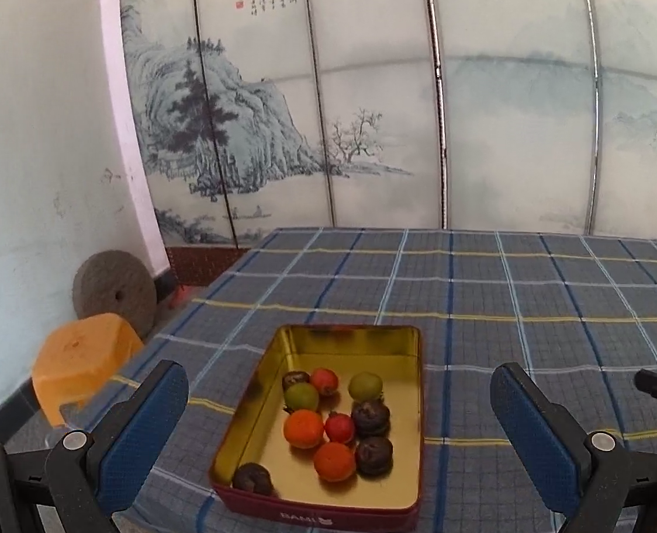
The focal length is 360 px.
Question: What's the camera depth reading for the checked tablecloth at pixel (512, 307)? Give it in cm.
Answer: 49.5

Question: Can you tell me which is farther away, the orange plastic stool at pixel (82, 365) or the painted folding screen at pixel (453, 97)?
Answer: painted folding screen

Question: Checking: how far is the spot at pixel (615, 277) from my camera right now? Give it in cm.
Answer: 50.8

Question: Estimate the camera's range to the spot at pixel (325, 196). Give it in cm.
Answer: 140.5

Question: Looking at this photo, what's the depth of the round stone disc at pixel (116, 286)? Give it in cm.
Answer: 150.8

Question: the depth at the spot at pixel (372, 327)? Give it in cm.
Answer: 42.8

Question: Please determine how far apart the orange plastic stool at pixel (82, 365) and the painted folding screen at pixel (453, 97) are. Give it in cm.
Answer: 123.8

Question: Tell me how far into the scene the spot at pixel (209, 122) sits, measured from the camera. Give it in cm.
Answer: 140.2

